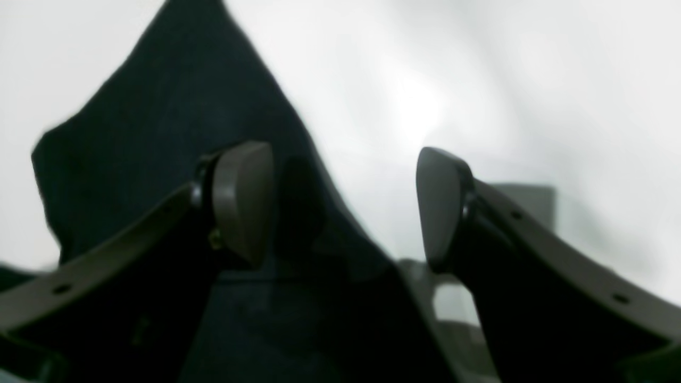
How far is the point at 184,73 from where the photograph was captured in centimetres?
14.4

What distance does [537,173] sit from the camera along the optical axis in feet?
0.44

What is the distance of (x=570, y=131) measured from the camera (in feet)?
0.42

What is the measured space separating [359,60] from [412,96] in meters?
0.03

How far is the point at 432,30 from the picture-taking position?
14.0cm

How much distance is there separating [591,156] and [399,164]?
0.271 ft

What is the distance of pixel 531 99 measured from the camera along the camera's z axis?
0.434 ft

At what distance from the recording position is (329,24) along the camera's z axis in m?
0.15

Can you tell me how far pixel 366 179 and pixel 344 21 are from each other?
81mm

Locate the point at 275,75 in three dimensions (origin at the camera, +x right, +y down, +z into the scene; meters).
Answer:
(-0.034, -0.059, 0.148)

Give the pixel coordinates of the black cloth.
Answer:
[176,138]

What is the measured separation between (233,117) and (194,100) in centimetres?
2.2

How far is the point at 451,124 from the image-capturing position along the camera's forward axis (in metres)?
0.14

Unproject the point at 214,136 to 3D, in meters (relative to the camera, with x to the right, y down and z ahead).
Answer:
(-0.063, -0.027, 0.143)

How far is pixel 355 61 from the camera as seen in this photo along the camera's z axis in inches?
5.82
